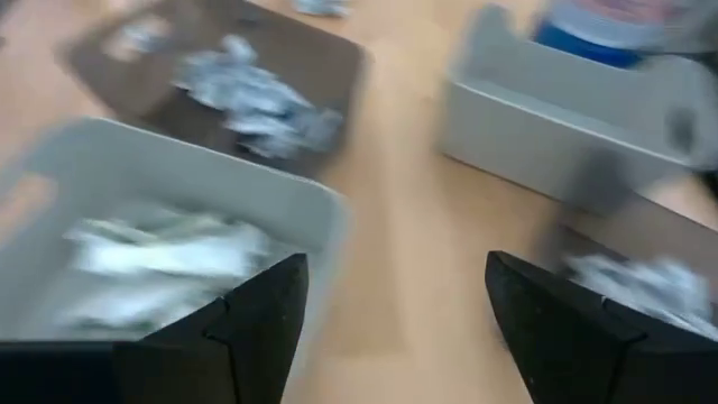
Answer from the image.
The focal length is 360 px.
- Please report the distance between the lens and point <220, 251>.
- Estimated at 264 millimeters.
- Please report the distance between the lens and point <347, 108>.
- Estimated at 326 millimeters.
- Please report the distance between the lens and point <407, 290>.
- Estimated at 277 millimeters.
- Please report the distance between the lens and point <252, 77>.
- Estimated at 344 millimeters.
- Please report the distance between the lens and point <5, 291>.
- Estimated at 209 millimeters.
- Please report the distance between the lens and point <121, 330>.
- Estimated at 242 millimeters.
